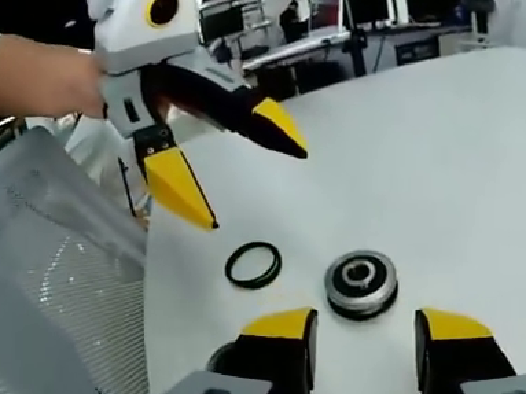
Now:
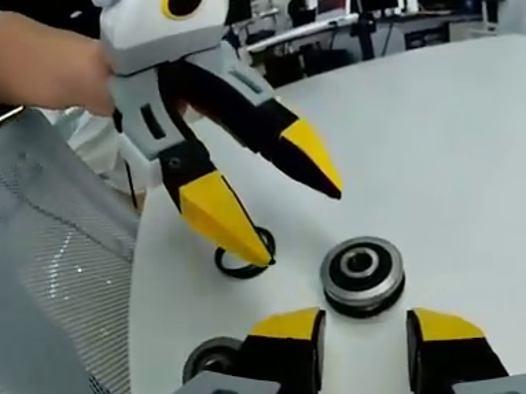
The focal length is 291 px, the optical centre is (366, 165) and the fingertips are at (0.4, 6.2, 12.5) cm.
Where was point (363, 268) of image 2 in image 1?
[361, 277]
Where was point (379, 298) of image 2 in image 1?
[376, 303]
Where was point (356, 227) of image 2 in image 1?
[354, 241]
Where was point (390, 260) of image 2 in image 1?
[385, 270]
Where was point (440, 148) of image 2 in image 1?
[430, 165]
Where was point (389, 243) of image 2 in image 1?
[384, 256]
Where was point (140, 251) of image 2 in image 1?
[150, 265]
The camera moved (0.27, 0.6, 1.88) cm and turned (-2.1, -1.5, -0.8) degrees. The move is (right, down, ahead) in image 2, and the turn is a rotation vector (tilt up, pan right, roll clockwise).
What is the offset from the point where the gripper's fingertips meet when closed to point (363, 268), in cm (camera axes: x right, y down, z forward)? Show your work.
Same point in image 1: (361, 277)
Lens distortion: small
Without the rotation = (361, 277) rotated by (2.1, 1.5, 0.8) degrees = (367, 265)
Shift in x = 367 - 363 = 4 px, too small to triangulate
Depth ~ 13.1 cm
Right of the camera ~ -0.2 cm
Down from the camera ~ 4.9 cm
From the fingertips = (right, down, depth) - fingertips = (-0.2, 4.9, 13.1) - (0.4, 6.2, 12.5) = (-0.6, -1.3, 0.6) cm
Would the fingertips close on that exact spot? maybe
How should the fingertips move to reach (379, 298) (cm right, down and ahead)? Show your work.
Same point in image 1: (376, 303)
Lens distortion: too large to triangulate
Depth ~ 12.2 cm
Right of the camera ~ 0.6 cm
Down from the camera ~ 6.0 cm
From the fingertips = (right, down, depth) - fingertips = (0.6, 6.0, 12.2) - (0.4, 6.2, 12.5) = (0.2, -0.2, -0.3) cm
Would the fingertips close on that exact spot? yes
